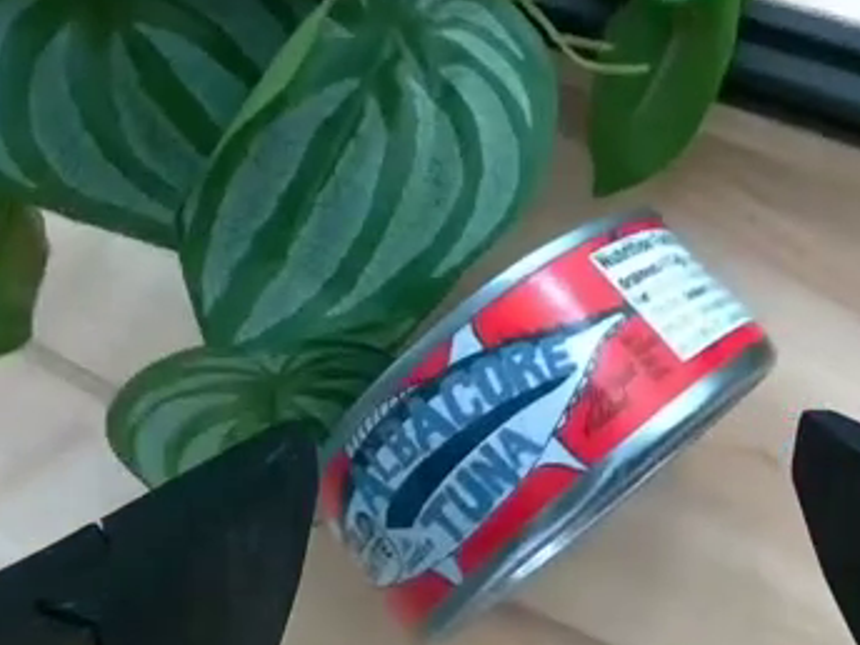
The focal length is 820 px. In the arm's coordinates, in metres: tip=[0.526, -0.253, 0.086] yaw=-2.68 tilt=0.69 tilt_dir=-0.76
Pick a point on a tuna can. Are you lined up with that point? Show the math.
Tuna can: at (553, 421)
Spot straight below the gripper: (583, 469)
Gap right in the picture ≈ -0.004 m
Gap up in the picture ≈ 0.006 m
Picture right, in the arm's axes = (cos(yaw), sin(yaw)) = (cos(-2.68), sin(-2.68)) = (-0.895, -0.445)
Picture up, in the arm's axes = (-sin(yaw), cos(yaw)) = (0.445, -0.895)
Move = gap right × picture right + gap up × picture up = -0.004 × (-0.895, -0.445) + 0.006 × (0.445, -0.895) = (0.006, -0.004) m
Goal = tip + move = (0.526, -0.253) + (0.006, -0.004) = (0.532, -0.257) m
Length of the move = √(0.006² + (-0.004)²) = 0.007 m
Lined up (within 0.02 m)? 0.007 < 0.02, so yes
